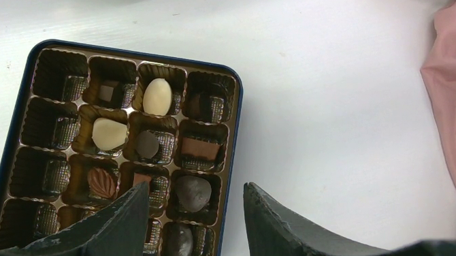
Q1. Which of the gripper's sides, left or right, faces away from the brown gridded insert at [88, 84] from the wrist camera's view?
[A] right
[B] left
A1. A

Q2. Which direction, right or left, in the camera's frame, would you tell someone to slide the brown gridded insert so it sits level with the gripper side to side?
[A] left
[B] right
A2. B

